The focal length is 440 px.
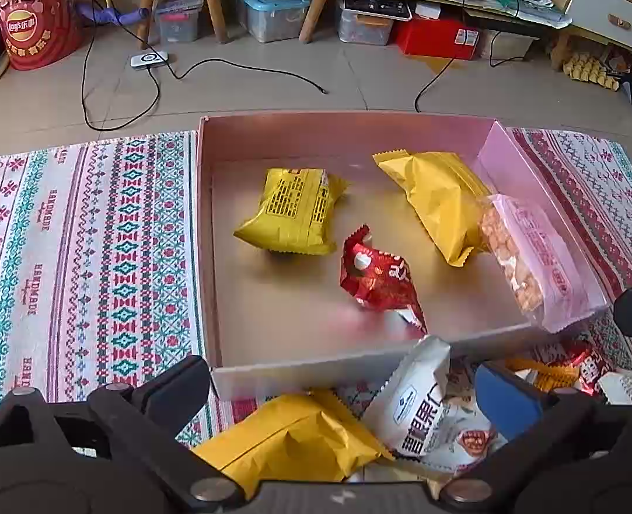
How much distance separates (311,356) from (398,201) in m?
0.147

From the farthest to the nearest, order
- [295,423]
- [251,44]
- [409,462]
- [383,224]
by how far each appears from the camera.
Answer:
[251,44], [383,224], [409,462], [295,423]

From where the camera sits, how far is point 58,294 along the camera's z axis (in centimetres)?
25.4

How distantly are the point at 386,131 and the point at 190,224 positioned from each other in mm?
172

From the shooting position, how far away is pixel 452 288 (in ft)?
0.957

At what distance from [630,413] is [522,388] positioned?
0.105 ft

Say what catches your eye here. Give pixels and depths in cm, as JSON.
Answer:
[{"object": "red pack", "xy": [382, 278], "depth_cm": 24.2}, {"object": "white pack", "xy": [414, 406], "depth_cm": 19.6}, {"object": "pink pack", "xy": [537, 261], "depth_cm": 22.7}, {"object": "yellow pack", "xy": [293, 437], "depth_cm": 17.8}, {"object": "patterned cloth", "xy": [52, 237], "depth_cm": 27.8}, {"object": "pink box", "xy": [297, 133], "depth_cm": 33.0}]

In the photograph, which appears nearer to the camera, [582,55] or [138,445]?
[138,445]

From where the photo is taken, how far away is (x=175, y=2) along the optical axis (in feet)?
3.151

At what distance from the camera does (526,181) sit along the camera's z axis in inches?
12.53

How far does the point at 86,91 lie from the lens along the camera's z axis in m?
0.904

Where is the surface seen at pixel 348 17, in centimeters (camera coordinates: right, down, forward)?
(8.1, -65.9, 106.9)

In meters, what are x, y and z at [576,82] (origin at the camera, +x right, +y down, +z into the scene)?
(0.928, -0.640, 1.274)

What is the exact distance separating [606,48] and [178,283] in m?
1.873

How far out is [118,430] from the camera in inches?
2.96

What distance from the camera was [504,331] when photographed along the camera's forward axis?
0.727 feet

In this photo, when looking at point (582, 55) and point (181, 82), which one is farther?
point (582, 55)

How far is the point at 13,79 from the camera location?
0.932 meters
